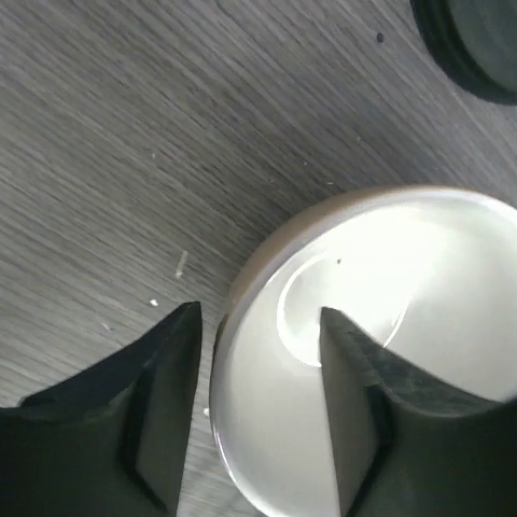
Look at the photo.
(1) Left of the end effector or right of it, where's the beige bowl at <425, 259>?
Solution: Right
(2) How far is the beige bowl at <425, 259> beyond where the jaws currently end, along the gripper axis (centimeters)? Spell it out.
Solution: Two centimetres
